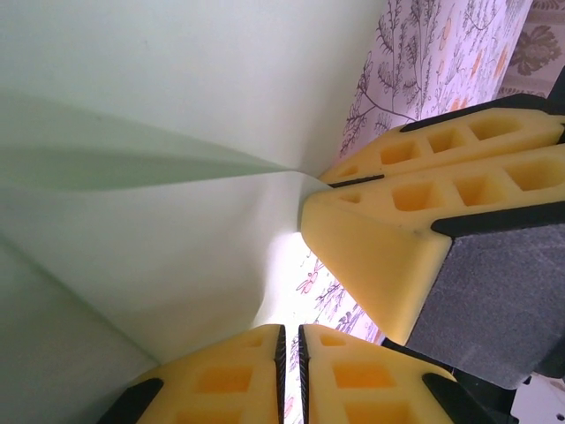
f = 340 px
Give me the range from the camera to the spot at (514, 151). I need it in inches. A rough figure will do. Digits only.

3

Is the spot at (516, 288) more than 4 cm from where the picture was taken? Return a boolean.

true

